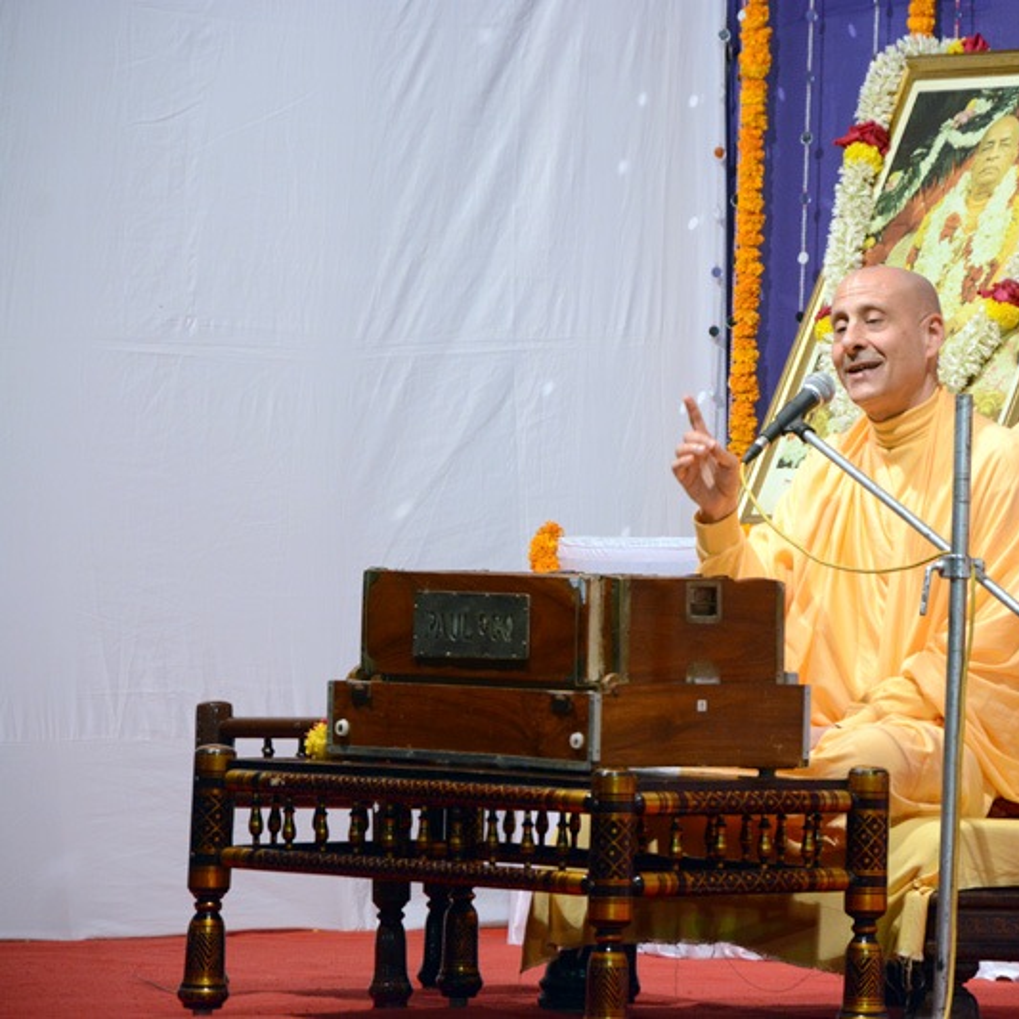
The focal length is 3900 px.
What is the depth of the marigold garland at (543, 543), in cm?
1098.1
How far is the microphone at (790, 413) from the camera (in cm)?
627.8
